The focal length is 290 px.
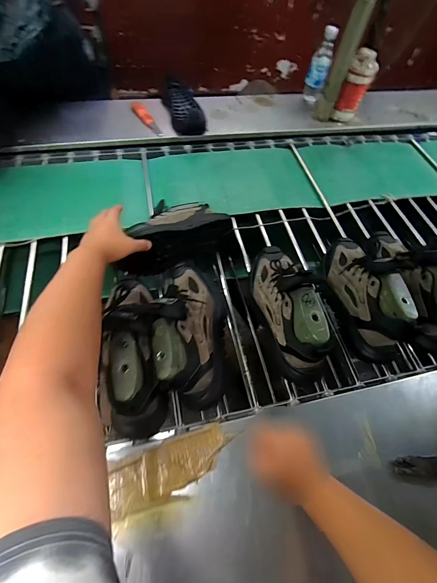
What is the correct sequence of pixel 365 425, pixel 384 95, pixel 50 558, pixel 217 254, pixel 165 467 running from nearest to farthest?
pixel 50 558
pixel 165 467
pixel 365 425
pixel 217 254
pixel 384 95

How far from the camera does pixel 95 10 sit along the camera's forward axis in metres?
1.274

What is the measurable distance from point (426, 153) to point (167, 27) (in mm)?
2052

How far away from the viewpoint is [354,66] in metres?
0.917

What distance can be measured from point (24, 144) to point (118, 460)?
3.112 ft

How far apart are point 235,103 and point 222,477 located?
3.906 ft

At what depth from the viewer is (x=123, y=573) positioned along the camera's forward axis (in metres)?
0.376

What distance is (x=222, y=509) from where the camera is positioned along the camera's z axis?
0.431 m

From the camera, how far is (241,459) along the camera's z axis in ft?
1.507

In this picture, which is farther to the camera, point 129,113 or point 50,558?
point 129,113

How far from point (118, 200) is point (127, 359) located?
0.608 metres

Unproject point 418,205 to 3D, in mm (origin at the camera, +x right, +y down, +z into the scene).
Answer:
(639, -273, 924)

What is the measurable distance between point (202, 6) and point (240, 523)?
9.239 ft

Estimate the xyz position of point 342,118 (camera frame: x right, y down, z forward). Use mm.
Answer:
(458, -636, 1065)

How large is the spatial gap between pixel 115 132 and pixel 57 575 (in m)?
1.050

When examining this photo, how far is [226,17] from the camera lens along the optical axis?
6.707 feet

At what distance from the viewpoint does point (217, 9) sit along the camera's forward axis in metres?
2.030

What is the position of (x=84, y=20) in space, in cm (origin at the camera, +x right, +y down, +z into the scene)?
(-59.1, -119.6, 127.6)

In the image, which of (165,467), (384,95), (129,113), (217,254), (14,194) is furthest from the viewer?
(384,95)

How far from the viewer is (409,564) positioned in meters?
0.272

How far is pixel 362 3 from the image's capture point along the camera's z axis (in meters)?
0.808

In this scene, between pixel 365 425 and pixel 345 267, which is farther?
pixel 345 267

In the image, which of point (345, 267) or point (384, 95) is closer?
point (345, 267)
